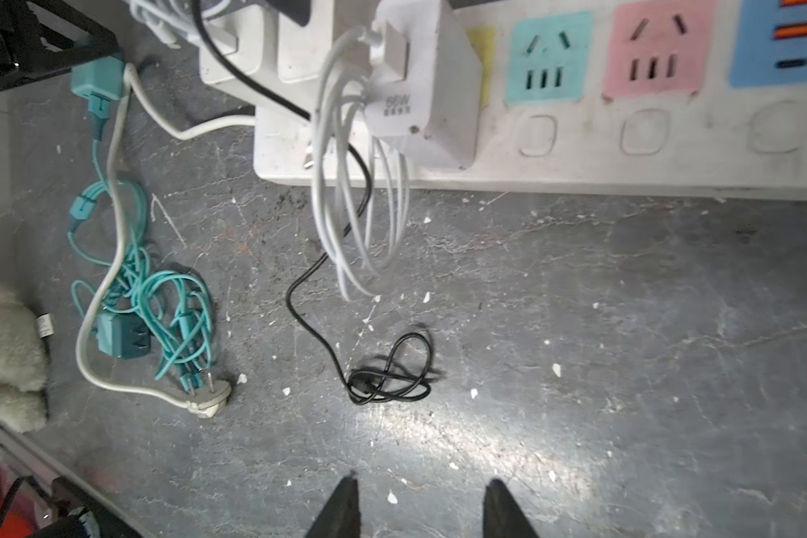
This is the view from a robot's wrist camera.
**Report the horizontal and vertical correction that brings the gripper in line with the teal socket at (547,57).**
Right by 5.3 cm, then up by 10.5 cm.

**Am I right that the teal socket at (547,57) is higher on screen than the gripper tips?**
Yes.

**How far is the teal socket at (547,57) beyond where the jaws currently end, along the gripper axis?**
12.1 cm.

